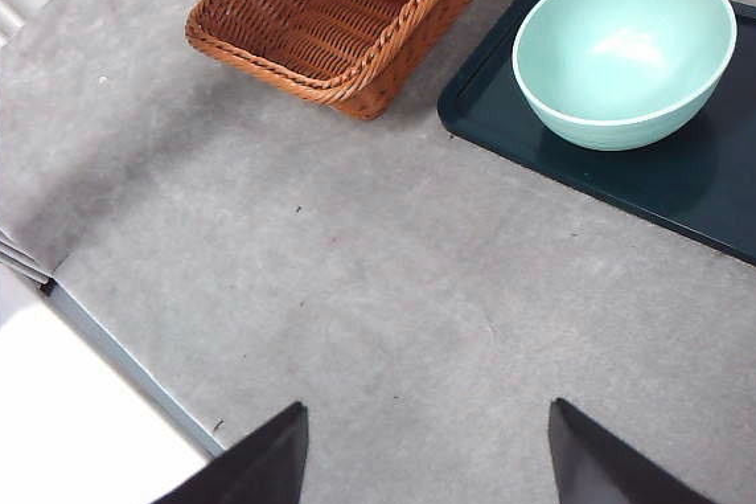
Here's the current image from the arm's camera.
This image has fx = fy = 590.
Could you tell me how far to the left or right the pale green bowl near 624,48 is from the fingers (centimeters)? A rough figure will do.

13 centimeters right

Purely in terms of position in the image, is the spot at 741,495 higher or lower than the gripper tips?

lower

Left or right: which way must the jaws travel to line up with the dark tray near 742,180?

right

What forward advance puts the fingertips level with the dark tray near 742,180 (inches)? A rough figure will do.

9 inches

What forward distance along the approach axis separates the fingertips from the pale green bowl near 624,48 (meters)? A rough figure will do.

0.31 meters

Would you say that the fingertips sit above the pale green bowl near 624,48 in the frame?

no

